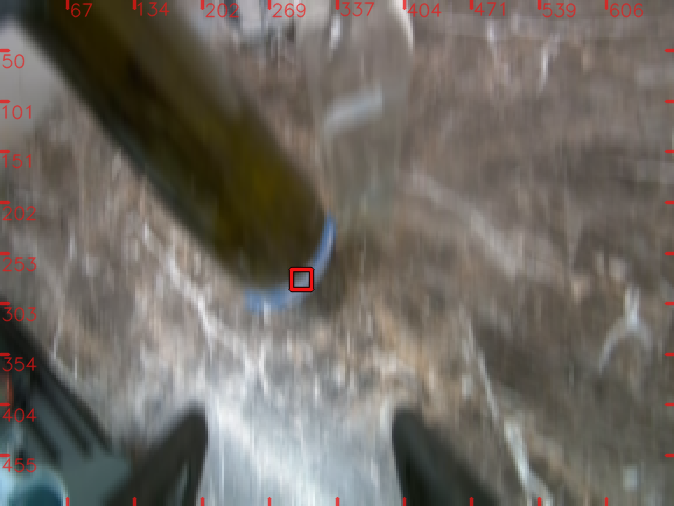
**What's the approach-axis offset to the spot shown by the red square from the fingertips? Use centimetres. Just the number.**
7.4

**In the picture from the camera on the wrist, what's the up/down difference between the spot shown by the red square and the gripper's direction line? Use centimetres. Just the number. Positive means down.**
-0.6

